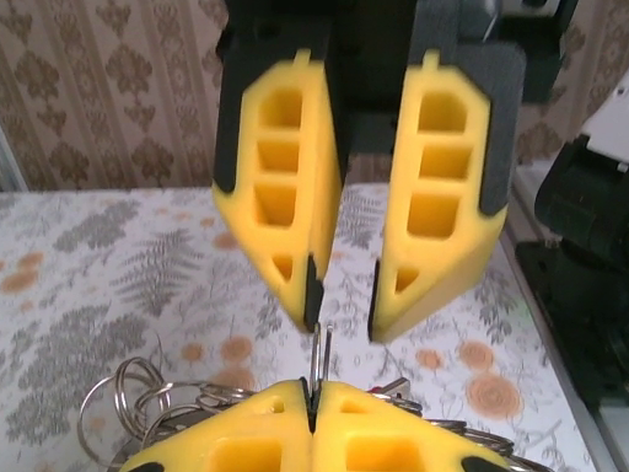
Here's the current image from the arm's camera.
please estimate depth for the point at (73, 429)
359 mm
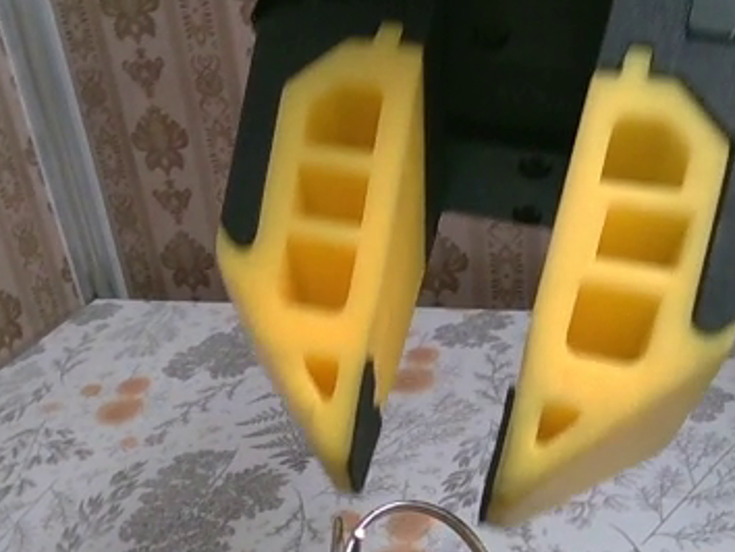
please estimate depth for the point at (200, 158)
847 mm
